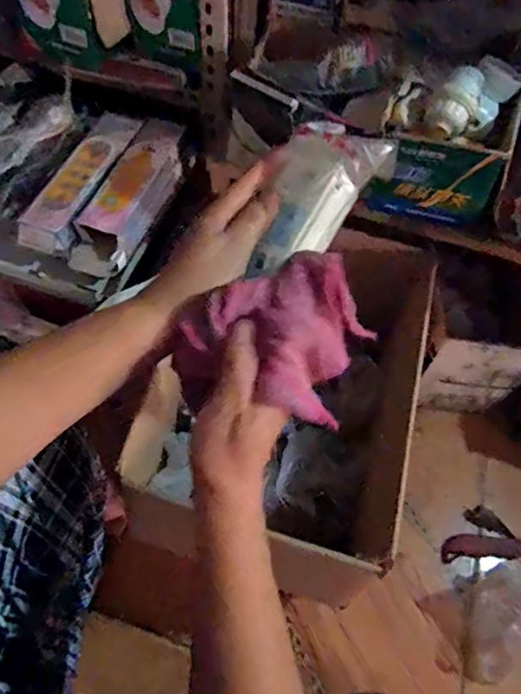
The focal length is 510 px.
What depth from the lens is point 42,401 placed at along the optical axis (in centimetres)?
32.3

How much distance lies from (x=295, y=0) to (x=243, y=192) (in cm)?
39.0

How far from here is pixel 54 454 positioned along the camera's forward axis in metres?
0.388

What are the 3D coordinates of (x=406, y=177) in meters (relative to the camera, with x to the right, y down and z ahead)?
(0.165, -0.191, 0.577)

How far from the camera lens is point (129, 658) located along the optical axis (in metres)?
0.653

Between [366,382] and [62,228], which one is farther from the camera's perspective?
[366,382]

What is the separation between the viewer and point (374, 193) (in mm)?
606

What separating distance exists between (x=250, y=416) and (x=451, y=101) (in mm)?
452

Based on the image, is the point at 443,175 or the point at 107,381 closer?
the point at 107,381

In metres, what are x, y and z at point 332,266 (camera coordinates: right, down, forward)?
(0.046, -0.052, 0.328)

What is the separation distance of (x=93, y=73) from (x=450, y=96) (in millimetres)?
448

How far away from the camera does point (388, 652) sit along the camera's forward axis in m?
0.718

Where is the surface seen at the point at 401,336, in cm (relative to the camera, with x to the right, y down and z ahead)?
(19.2, -1.5, 69.7)

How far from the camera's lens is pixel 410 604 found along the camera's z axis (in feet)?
2.413

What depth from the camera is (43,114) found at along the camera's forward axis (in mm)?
646

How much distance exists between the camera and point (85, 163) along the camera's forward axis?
0.663 m

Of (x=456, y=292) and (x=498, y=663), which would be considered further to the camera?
(x=456, y=292)

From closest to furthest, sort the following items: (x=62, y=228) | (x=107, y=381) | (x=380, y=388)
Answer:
(x=107, y=381)
(x=62, y=228)
(x=380, y=388)

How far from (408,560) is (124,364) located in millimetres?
598

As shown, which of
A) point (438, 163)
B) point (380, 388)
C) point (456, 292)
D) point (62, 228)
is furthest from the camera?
point (456, 292)

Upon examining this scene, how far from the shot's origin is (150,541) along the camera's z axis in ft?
2.288

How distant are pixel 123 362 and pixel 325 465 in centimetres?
41.4

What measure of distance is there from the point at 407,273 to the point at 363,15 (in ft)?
1.103
